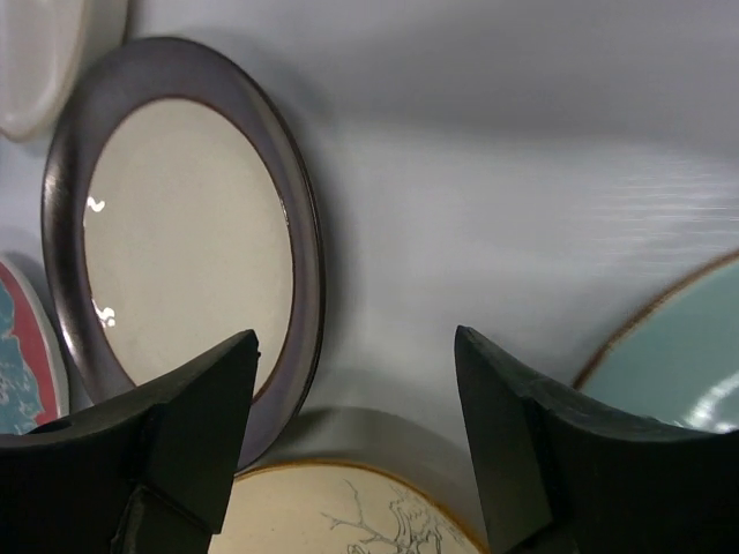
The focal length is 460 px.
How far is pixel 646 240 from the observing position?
0.144 metres

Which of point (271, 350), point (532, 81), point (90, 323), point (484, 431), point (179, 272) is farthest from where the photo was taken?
point (90, 323)

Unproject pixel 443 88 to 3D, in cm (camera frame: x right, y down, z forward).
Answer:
(2.7, -7.3, 17.3)

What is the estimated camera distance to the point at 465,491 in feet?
0.616

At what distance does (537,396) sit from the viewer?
0.090 meters

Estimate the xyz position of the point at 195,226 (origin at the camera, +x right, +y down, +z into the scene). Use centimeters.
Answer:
(-9.8, -3.0, 25.2)

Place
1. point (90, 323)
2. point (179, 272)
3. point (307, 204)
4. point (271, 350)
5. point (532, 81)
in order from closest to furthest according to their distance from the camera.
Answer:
point (532, 81) → point (307, 204) → point (271, 350) → point (179, 272) → point (90, 323)

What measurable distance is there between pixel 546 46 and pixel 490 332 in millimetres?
102

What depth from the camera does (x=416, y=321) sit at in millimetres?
191

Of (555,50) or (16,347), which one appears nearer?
(555,50)

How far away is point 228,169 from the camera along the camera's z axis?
23.5cm

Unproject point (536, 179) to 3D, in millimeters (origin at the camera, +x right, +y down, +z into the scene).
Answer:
(58, -35, 159)

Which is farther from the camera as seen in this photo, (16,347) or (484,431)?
(16,347)

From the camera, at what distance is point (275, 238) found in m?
0.224

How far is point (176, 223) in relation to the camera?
26.1 cm

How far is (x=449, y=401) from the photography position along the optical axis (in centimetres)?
18.7

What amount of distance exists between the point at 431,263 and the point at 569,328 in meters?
0.057

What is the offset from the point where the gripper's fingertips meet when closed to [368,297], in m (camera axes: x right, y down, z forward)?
(0.004, -0.012, 0.052)

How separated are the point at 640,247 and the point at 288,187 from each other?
5.16 inches

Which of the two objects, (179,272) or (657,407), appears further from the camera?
(179,272)

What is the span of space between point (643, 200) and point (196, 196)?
0.211 meters

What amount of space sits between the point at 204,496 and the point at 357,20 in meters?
0.182

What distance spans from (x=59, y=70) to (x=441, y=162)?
23.6cm

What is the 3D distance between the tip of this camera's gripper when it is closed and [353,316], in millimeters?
58

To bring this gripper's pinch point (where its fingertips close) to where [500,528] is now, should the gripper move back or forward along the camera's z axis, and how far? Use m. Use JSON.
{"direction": "back", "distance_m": 0.049}

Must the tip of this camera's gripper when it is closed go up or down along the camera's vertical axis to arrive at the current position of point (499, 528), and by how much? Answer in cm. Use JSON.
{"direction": "down", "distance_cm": 3.6}

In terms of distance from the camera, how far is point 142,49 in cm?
22.2
